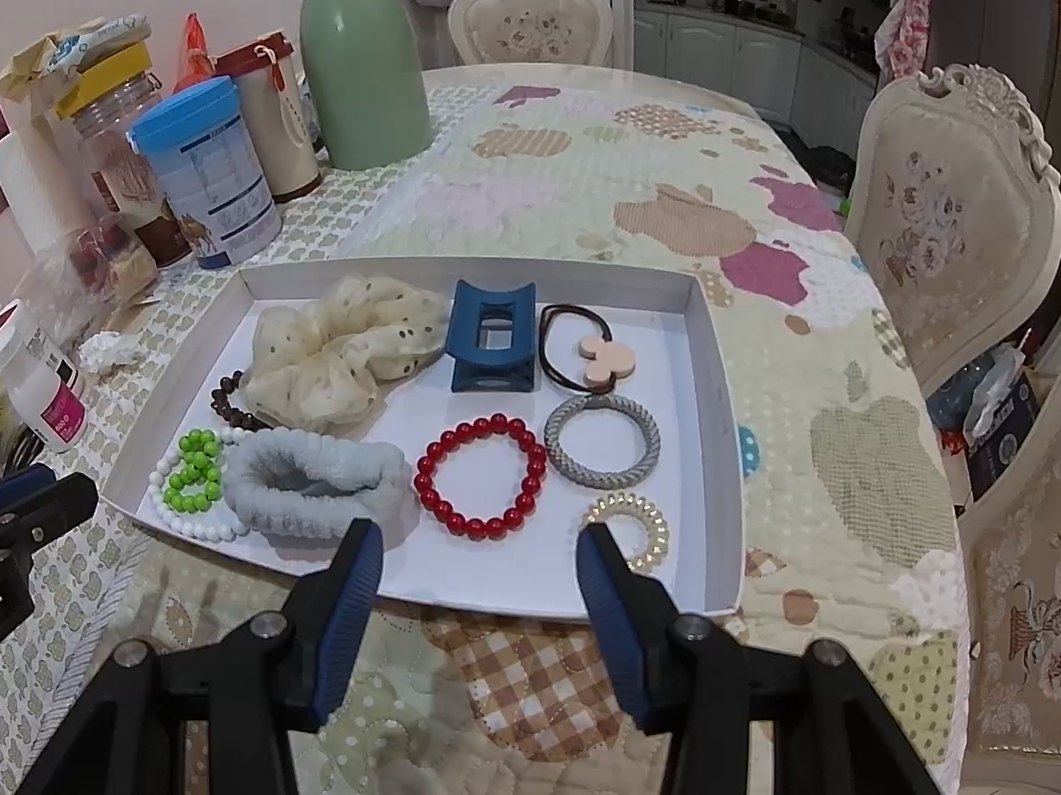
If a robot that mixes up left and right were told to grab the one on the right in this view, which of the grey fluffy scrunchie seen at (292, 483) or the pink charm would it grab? The grey fluffy scrunchie
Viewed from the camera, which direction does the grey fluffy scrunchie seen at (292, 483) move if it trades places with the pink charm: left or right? Right
